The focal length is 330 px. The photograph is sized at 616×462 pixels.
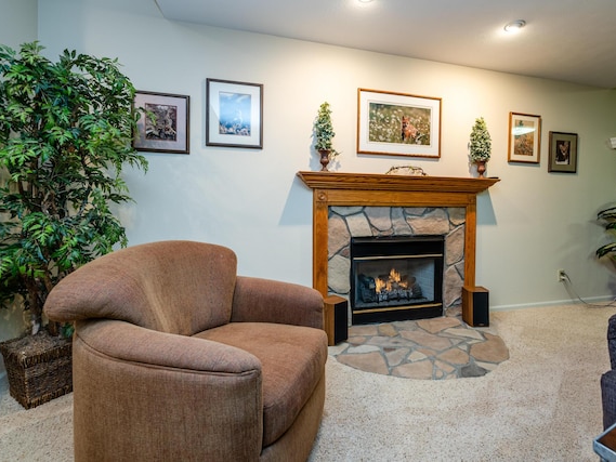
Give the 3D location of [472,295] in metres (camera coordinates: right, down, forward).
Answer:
(1.50, 0.59, 2.99)

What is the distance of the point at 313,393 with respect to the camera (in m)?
1.38

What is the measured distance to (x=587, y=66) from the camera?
3.12 meters

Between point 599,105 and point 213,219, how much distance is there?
14.1ft

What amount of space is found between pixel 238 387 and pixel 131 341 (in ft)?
1.15

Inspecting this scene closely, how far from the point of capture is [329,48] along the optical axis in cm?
287

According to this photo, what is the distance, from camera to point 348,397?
1.87m

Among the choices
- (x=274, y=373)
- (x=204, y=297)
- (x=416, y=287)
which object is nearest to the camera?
(x=274, y=373)

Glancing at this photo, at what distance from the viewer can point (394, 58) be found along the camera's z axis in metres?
3.03

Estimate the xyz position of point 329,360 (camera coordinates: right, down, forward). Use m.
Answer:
(0.16, 0.91, 2.35)

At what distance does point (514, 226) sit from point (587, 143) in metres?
1.31

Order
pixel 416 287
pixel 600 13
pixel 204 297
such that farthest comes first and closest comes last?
pixel 416 287
pixel 600 13
pixel 204 297

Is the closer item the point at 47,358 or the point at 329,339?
the point at 47,358

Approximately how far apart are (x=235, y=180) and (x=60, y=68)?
1.27 metres

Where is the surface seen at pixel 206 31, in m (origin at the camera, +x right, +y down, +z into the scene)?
(-0.79, -1.55, 2.63)

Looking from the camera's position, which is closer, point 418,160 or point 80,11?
point 80,11

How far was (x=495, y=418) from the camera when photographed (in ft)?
5.44

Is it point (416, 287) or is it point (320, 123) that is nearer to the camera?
point (320, 123)

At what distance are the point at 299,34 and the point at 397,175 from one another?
141 centimetres

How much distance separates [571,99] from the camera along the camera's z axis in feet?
11.5

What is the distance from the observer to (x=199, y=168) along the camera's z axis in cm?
268

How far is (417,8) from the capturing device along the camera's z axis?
2.30 m

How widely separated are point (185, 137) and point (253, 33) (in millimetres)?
1017
